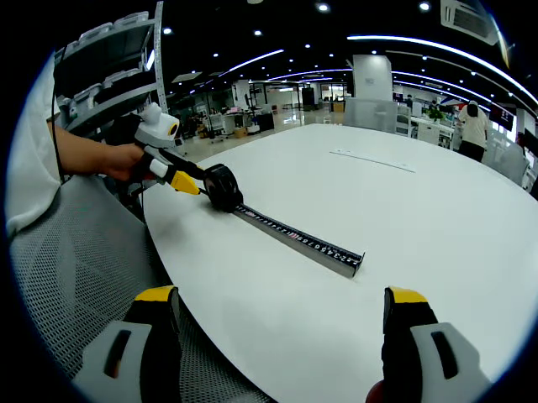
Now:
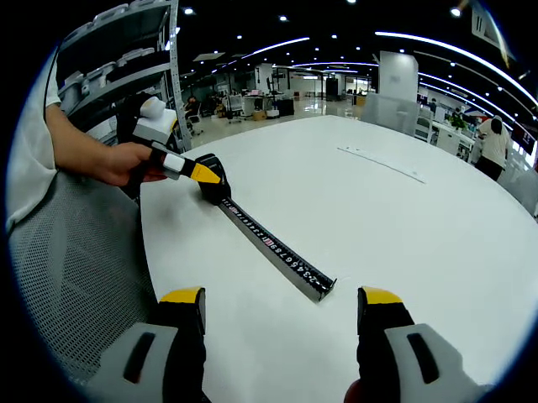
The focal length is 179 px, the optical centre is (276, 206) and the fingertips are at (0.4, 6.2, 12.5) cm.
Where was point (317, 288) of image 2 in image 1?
[350, 264]
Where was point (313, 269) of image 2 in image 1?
[341, 249]
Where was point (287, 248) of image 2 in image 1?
[312, 238]
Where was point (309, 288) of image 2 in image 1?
[343, 266]
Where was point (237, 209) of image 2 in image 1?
[253, 213]
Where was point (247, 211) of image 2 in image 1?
[263, 213]
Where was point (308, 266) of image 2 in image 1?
[335, 249]
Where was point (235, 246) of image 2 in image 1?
[261, 245]
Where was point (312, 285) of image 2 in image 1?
[345, 263]
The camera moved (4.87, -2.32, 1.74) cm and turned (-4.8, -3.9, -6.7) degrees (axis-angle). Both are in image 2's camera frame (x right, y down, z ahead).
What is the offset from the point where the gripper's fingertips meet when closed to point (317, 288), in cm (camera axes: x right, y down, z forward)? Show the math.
In image 1: (350, 264)
Lens distortion: too large to triangulate
Depth: about 17.2 cm
Right of the camera: about 4.3 cm
Down from the camera: about 8.7 cm
From the fingertips = (right, down, depth) - fingertips = (4.3, 8.7, 17.2) - (0.4, 6.2, 12.5) = (3.9, 2.5, 4.7) cm
Would closing now pinch that exact spot? no
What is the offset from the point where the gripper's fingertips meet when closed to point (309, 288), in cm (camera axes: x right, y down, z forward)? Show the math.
In image 1: (343, 266)
Lens distortion: too large to triangulate
Depth: about 17.9 cm
Right of the camera: about 3.6 cm
Down from the camera: about 9.0 cm
From the fingertips = (right, down, depth) - fingertips = (3.6, 9.0, 17.9) - (0.4, 6.2, 12.5) = (3.2, 2.8, 5.4) cm
Would closing now pinch that exact spot? no
